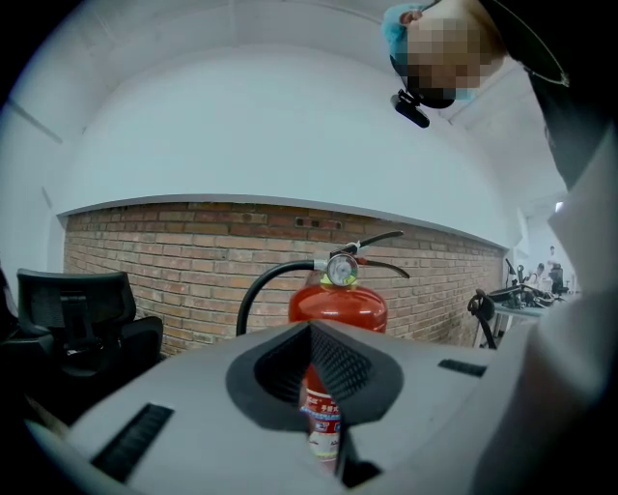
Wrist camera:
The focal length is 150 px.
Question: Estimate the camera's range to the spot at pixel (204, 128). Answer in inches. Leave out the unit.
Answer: 18.9

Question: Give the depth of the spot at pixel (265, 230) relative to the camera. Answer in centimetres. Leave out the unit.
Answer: 65.1

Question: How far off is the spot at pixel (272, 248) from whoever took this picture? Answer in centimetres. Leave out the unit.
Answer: 65.0

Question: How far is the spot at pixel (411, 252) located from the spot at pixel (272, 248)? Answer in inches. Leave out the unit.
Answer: 32.0

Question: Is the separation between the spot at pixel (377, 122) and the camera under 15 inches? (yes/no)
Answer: no

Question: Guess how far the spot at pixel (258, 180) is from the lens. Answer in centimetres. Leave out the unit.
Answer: 51.7

